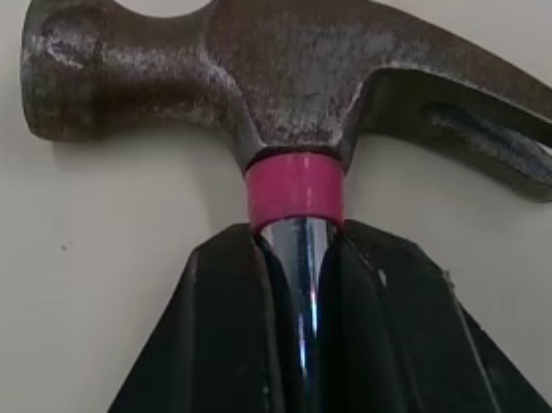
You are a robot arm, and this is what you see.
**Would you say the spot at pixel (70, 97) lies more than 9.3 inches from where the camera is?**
nope

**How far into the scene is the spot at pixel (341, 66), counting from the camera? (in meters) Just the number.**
0.099

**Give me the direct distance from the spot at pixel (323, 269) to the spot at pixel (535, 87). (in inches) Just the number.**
1.5

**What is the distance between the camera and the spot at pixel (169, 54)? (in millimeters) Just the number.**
100

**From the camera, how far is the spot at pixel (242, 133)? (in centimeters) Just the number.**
9.8

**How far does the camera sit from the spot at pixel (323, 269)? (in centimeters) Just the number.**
9.1

